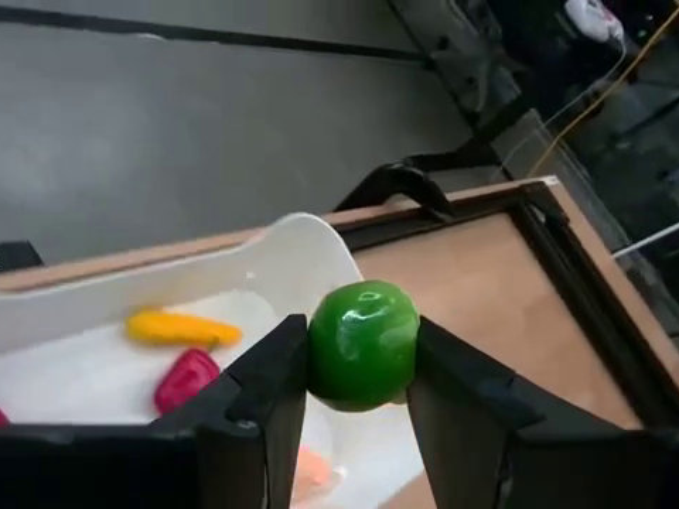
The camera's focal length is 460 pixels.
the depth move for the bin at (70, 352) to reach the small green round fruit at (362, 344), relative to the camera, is closer
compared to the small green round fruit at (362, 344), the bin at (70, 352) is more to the left in this shot.
